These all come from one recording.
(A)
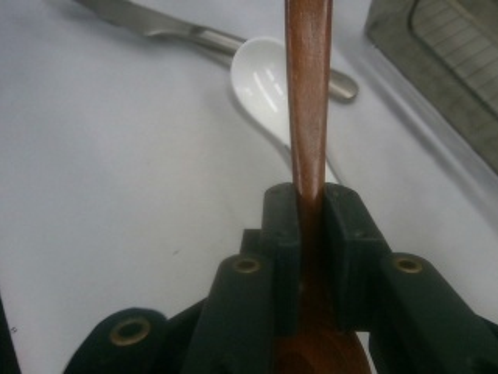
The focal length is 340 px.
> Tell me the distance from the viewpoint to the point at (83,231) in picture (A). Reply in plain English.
Relative to the camera, the point at (83,231) in picture (A) sits at a depth of 0.195 m.
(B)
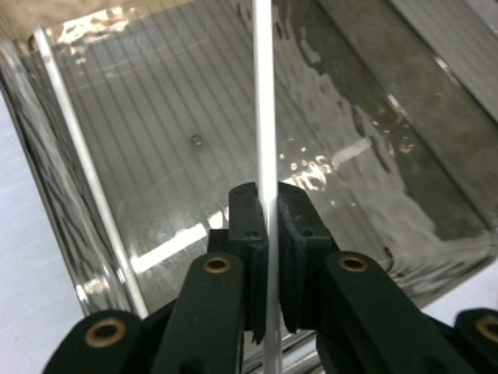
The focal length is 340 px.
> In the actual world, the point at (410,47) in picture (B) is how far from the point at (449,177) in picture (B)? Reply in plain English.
Going straight from the point at (410,47) in picture (B) to the point at (449,177) in picture (B) covers 0.074 m.
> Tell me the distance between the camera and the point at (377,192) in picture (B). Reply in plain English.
The point at (377,192) in picture (B) lies at roughly 0.196 m from the camera.
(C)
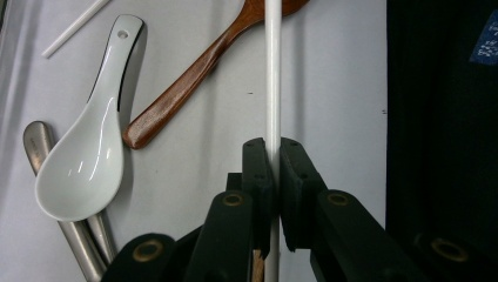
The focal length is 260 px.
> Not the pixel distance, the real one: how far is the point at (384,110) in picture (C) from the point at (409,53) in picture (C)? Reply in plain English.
The distance from the point at (384,110) in picture (C) to the point at (409,53) in picture (C) is 0.089 m.
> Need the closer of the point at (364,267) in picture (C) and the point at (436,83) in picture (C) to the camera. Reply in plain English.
Of the point at (436,83) in picture (C) and the point at (364,267) in picture (C), the one nearer the lens is the point at (364,267) in picture (C).
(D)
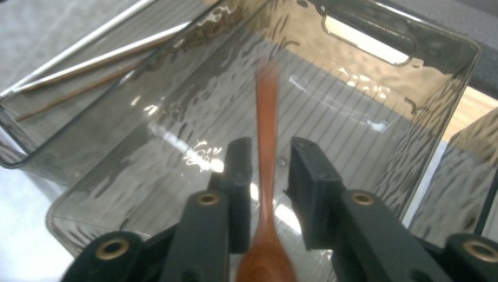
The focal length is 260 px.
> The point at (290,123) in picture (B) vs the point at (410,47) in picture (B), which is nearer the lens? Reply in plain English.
Measured from the camera, the closer of the point at (290,123) in picture (B) and the point at (410,47) in picture (B) is the point at (410,47) in picture (B).
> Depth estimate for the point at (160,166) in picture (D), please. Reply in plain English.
The point at (160,166) in picture (D) lies at roughly 0.207 m from the camera.
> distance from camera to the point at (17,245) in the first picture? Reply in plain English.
The image puts the point at (17,245) in the first picture at a depth of 0.195 m.
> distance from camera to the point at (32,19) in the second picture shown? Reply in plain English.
The depth of the point at (32,19) in the second picture shown is 0.221 m.
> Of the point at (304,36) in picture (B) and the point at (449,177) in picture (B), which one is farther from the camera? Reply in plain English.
Of the two, the point at (449,177) in picture (B) and the point at (304,36) in picture (B), the farther is the point at (304,36) in picture (B).
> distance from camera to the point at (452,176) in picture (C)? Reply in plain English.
The estimated depth of the point at (452,176) in picture (C) from the camera is 0.175 m.
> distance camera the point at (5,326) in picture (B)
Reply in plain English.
The distance between the lens and the point at (5,326) in picture (B) is 0.172 m.
